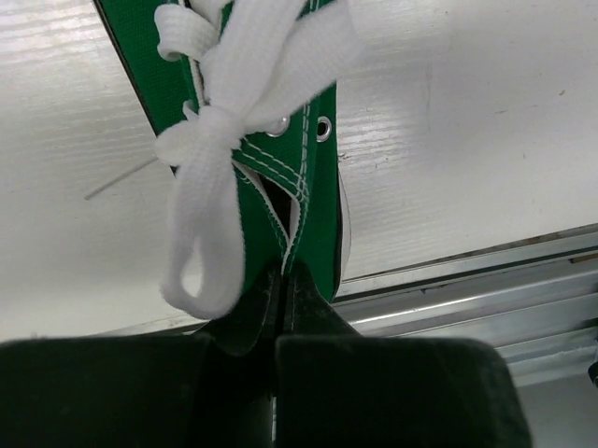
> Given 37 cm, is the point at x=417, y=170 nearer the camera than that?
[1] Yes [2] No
1
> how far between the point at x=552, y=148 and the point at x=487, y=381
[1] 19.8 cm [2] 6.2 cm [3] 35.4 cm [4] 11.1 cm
1
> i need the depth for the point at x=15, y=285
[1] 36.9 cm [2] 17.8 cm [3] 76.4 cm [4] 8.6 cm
2
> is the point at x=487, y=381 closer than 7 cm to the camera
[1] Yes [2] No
1
